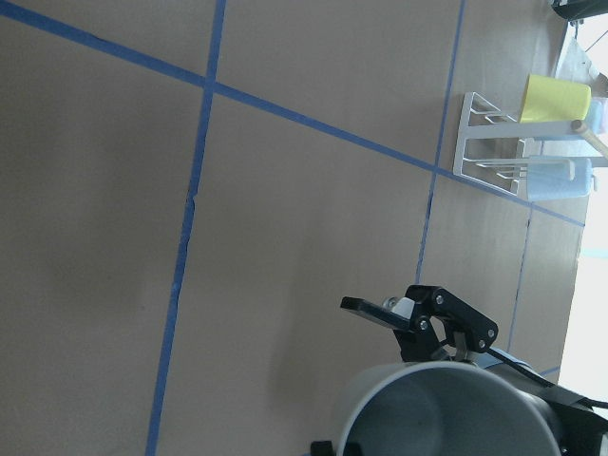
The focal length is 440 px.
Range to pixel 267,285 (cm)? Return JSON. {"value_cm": 47.0}
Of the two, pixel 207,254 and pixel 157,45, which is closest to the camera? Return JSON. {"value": "pixel 157,45"}
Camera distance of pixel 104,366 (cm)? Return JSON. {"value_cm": 36.1}
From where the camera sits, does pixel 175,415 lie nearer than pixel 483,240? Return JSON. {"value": true}
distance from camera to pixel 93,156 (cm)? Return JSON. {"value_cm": 33.7}
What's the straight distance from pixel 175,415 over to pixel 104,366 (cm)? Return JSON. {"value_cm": 9.1}
